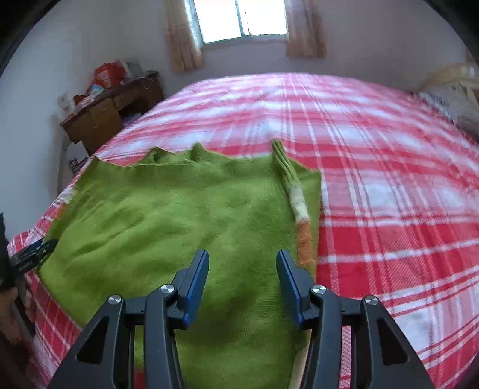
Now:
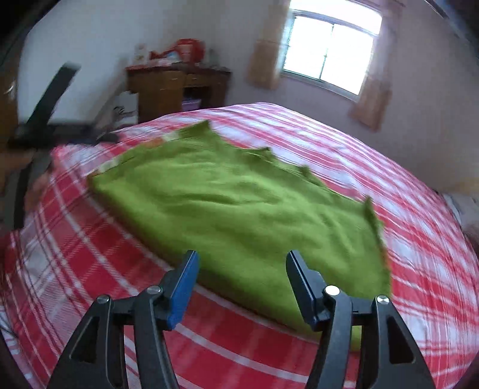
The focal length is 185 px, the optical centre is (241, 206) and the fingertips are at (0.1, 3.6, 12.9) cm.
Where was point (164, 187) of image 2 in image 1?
[65, 252]
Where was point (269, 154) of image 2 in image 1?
[158, 154]
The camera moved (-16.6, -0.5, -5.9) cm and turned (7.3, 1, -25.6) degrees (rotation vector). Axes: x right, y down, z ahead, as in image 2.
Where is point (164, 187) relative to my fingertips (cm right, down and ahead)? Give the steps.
Same point in image 1: (65, 252)
Lens distortion: too large to triangulate
Estimated depth ≈ 21.9 cm
Right of the camera ≈ -9.7 cm
Down from the camera ≈ -2.3 cm
From the fingertips = (right, down, depth) - fingertips = (-9.7, -2.3, 21.9) - (0.1, 3.6, 12.9) = (-9.8, -5.9, 9.0) cm
Is that point where the fingertips would close? no
